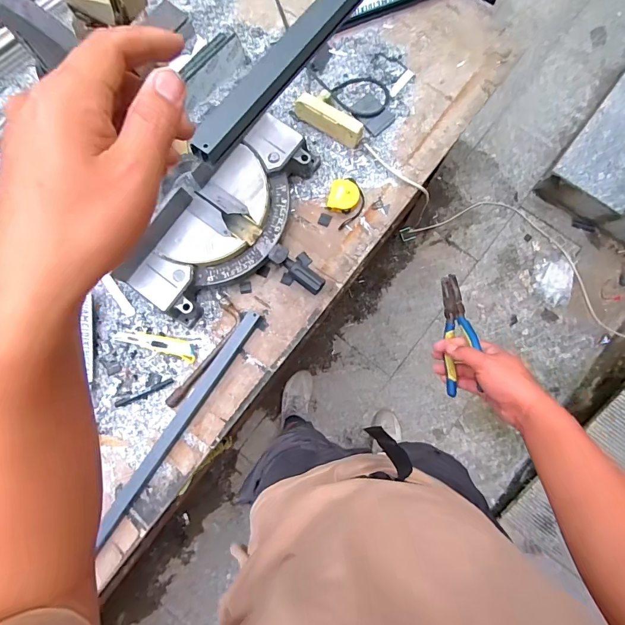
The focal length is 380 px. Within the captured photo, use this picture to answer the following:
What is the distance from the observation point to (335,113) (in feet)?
2.787

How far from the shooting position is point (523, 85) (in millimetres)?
1683

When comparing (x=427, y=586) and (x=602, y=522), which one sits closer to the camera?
(x=427, y=586)

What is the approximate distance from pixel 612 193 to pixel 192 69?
1515mm

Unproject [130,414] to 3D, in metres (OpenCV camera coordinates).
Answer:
(-0.392, 0.221, 0.821)

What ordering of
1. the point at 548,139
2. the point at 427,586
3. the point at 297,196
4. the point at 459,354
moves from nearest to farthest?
the point at 427,586 < the point at 459,354 < the point at 297,196 < the point at 548,139

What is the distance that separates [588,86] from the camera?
5.635 ft

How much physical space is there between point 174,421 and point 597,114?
6.214 ft

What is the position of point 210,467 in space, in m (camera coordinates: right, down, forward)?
(-0.380, 0.574, 1.414)

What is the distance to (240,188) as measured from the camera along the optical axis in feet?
2.665

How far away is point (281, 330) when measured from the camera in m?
0.826

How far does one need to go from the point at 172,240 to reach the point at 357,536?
0.665 m

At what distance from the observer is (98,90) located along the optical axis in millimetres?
198

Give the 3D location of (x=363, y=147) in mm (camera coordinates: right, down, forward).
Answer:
(119, -383, 884)

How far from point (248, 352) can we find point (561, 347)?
4.250 feet

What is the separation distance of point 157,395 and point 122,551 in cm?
31.2

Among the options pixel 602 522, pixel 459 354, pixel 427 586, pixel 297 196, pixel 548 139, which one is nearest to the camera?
pixel 427 586

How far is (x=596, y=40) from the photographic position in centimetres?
172.9

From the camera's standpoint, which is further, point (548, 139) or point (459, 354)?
point (548, 139)

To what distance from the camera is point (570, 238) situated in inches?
60.92

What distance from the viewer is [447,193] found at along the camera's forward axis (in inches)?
63.40

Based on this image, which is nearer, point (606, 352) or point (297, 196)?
point (297, 196)

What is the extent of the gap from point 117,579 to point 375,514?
1.282m
